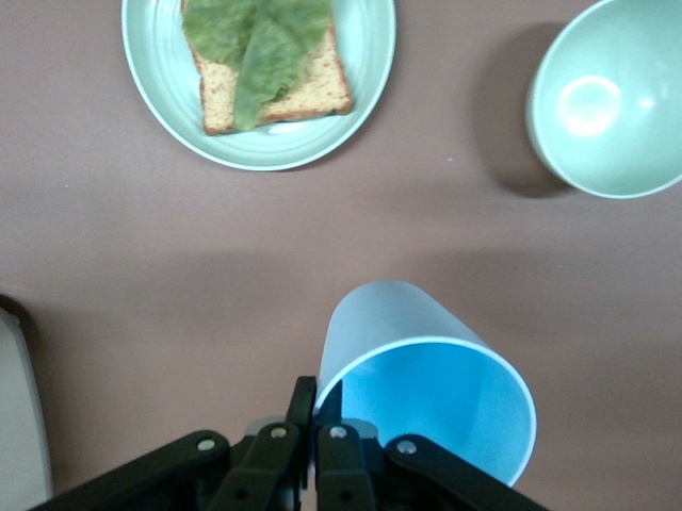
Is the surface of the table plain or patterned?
Plain
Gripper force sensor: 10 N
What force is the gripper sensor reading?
The gripper force sensor reads 10 N.
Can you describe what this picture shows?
A black robot gripper is at the rim of a blue cup on a brownish-grey surface, with a green bowl and a plate holding bread and a leafy green nearby.
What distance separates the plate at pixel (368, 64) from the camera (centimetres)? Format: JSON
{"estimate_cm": 31.4}
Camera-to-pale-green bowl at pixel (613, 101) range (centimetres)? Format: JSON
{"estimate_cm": 31.9}
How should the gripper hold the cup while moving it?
Gently by the rim, without squeezing hard
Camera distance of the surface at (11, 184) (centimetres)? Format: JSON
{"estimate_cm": 34.8}
